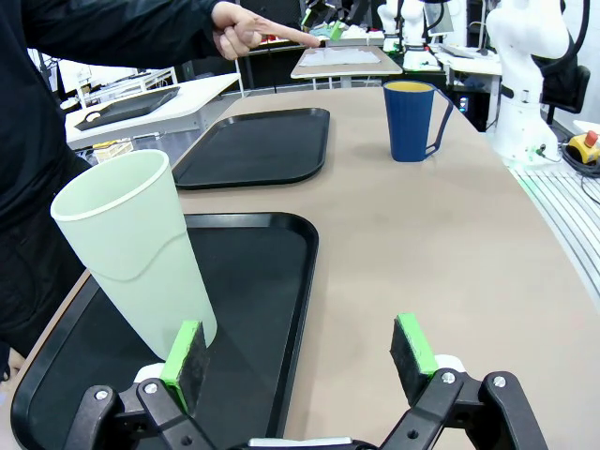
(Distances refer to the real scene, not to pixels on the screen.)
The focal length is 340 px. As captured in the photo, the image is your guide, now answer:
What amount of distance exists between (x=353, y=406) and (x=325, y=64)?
2013mm

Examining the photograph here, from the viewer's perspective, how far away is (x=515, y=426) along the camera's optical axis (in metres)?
0.067

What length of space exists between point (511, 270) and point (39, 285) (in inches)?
22.38

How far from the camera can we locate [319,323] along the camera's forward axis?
0.287 meters

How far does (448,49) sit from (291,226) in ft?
7.872

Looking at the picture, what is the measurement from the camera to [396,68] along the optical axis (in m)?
1.667

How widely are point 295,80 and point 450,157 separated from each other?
415.3cm

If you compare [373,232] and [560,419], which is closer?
[560,419]

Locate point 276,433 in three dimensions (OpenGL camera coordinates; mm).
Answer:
(-16, -139, -205)

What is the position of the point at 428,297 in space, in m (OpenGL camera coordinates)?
(0.119, -0.061, -0.293)

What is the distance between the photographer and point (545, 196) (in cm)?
63.3

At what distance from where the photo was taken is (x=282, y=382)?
24.1 cm

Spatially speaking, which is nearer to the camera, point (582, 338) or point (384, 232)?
point (582, 338)

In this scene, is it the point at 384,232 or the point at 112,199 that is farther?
the point at 384,232

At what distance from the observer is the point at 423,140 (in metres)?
0.487

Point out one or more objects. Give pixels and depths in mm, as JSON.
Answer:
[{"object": "tumbler", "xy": [140, 254], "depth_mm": 186}, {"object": "mug", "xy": [412, 121], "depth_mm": 463}]

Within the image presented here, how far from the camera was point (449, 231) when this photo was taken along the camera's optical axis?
367mm

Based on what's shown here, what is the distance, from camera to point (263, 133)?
674 millimetres
